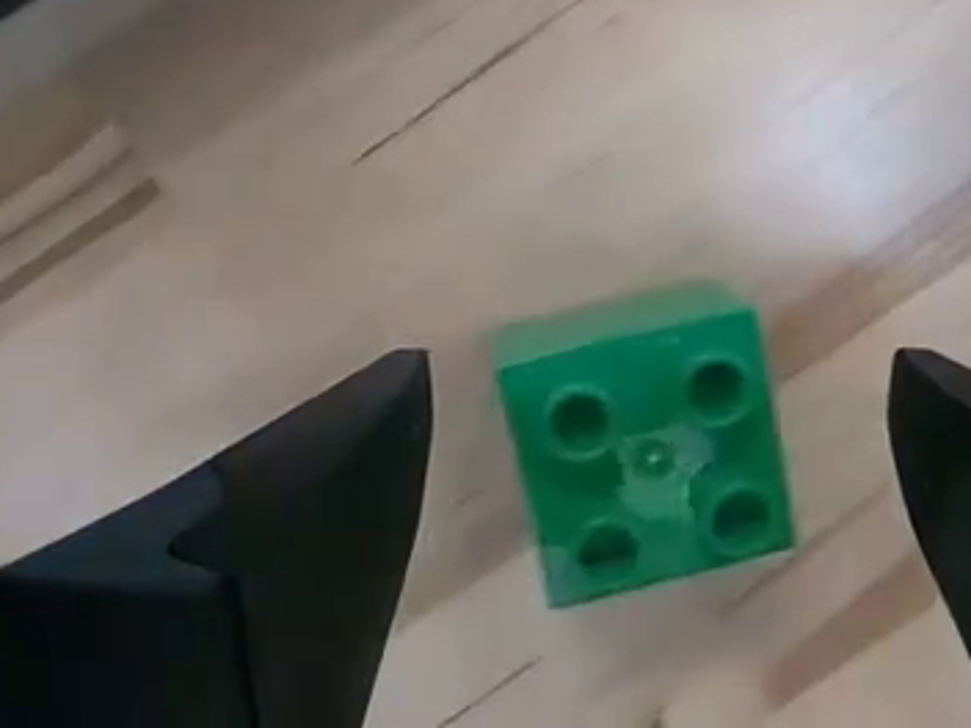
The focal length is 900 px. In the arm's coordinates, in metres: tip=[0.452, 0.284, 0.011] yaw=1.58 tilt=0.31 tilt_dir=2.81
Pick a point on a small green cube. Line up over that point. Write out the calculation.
Small green cube: pixel (641, 437)
Spot straight below the gripper: (670, 395)
Error right in the picture ≈ -0.004 m
Error up in the picture ≈ -0.003 m
Picture right, in the arm's axes = (cos(yaw), sin(yaw)) = (cos(1.58), sin(1.58)) = (-0.009, 1.000)
Picture up, in the arm's axes = (-sin(yaw), cos(yaw)) = (-1.000, -0.009)
Move = error right × picture right + error up × picture up = -0.004 × (-0.009, 1.000) + (-0.003) × (-1.000, -0.009) = (0.003, -0.004) m
Target = tip + move = (0.452, 0.284) + (0.003, -0.004) = (0.455, 0.280) m
Distance to move = √(0.003² + (-0.004)²) = 0.005 m
Lined up before moving (within 0.02 m)? 0.005 < 0.02, so yes
